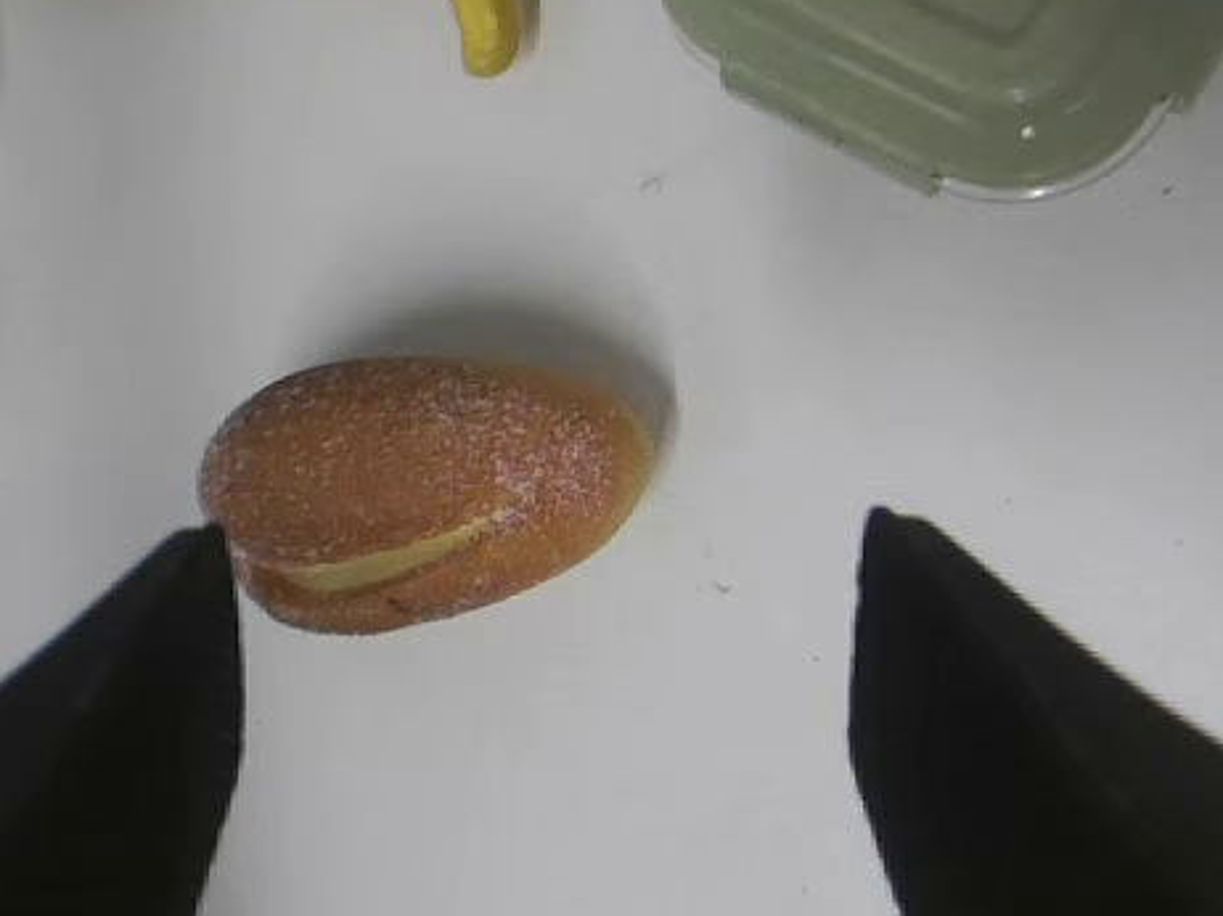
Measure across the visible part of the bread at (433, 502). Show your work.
True size ≈ 5.7 cm
Edge pixels: (403, 358), (457, 615)
Size in pixels = √((457 - 403)² + (615 - 358)²) = 263 px
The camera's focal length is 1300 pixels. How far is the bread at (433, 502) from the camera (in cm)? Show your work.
Depth = focal length × true size / size in pixels = 1300 × 5.7 / 263 = 28.2 cm
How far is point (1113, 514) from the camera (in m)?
0.27
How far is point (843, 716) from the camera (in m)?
0.29
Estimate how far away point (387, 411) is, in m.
0.28
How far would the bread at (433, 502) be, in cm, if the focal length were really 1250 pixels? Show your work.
Depth = focal length × true size / size in pixels = 1250 × 5.7 / 263 = 27.1 cm
